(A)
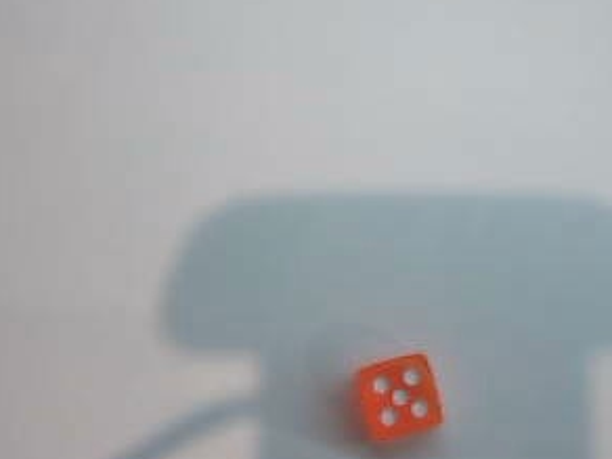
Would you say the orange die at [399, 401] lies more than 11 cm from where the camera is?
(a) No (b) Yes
b

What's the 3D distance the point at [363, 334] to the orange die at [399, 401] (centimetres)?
1.7 cm

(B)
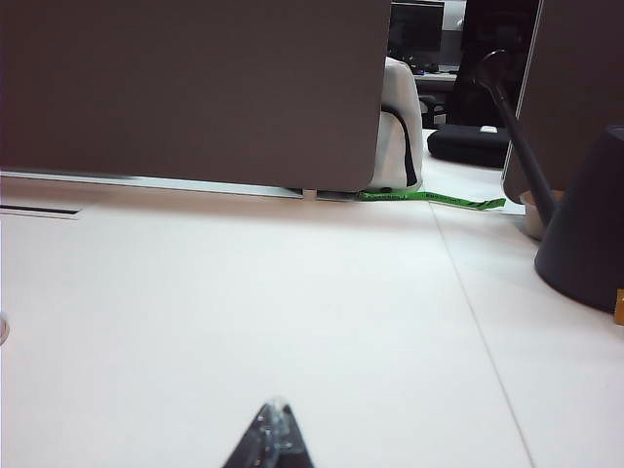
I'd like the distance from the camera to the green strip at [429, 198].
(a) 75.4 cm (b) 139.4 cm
a

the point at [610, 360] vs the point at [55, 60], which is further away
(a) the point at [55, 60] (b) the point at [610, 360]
a

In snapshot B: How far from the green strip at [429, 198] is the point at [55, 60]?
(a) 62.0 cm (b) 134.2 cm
a

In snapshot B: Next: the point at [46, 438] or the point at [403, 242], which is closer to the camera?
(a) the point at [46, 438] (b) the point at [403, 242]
a

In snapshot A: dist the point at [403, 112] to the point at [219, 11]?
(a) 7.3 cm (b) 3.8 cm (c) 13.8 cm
b

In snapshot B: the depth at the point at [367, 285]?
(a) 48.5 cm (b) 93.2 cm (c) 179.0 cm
a

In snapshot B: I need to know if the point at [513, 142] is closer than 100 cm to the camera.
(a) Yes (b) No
a

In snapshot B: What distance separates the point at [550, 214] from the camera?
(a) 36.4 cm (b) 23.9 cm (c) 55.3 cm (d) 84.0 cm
c

